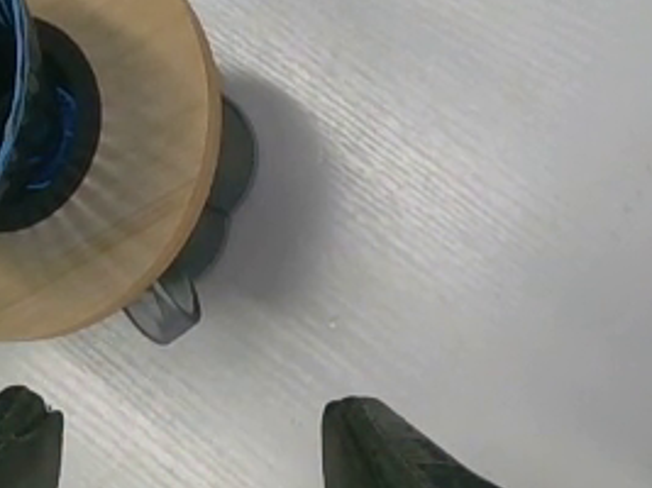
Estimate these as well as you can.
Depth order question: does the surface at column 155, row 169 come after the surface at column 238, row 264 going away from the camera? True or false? False
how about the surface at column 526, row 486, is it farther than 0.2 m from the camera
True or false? True
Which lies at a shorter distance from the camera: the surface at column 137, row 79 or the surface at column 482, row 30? surface at column 137, row 79
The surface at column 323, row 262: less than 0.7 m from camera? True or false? True
